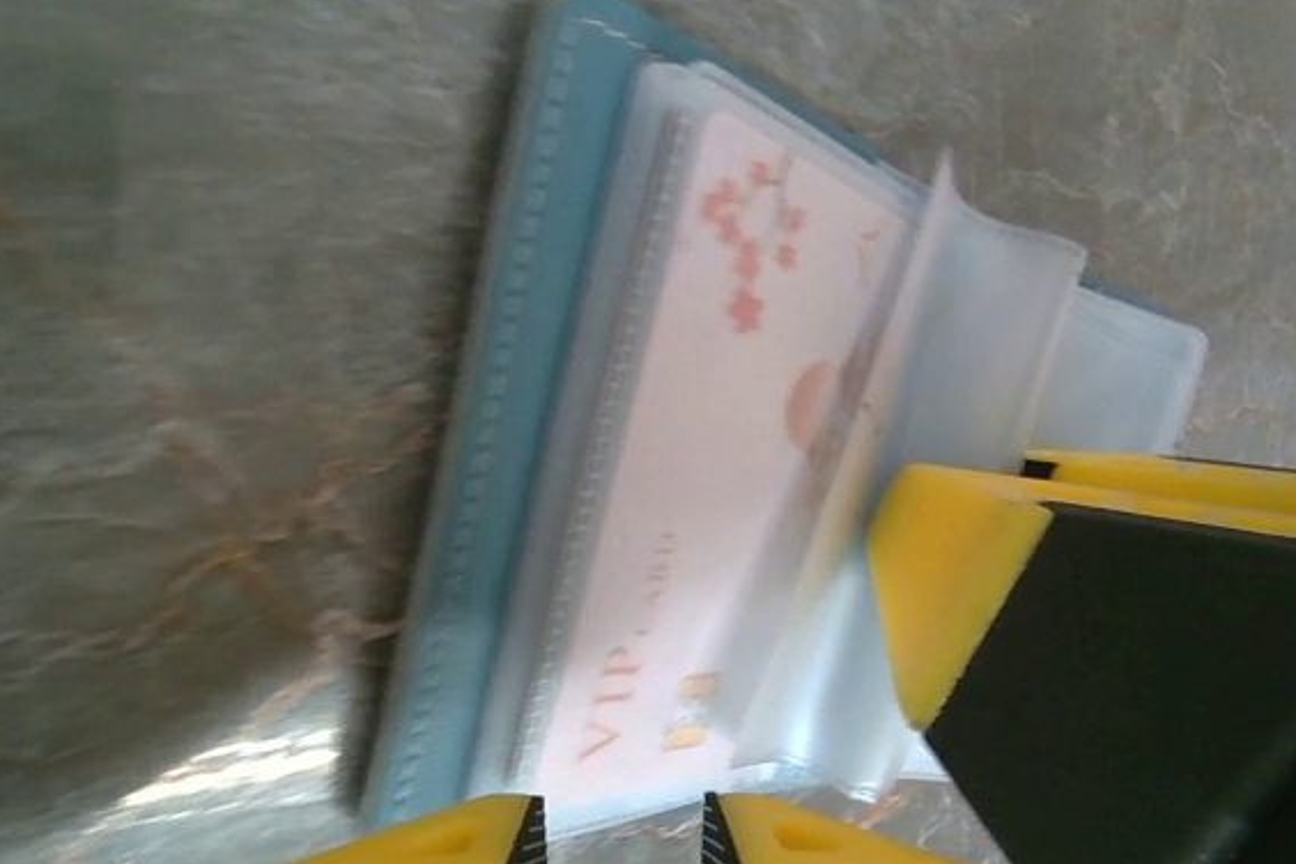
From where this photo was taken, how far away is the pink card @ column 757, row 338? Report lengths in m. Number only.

0.117

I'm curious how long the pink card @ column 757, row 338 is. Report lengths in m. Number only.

0.090

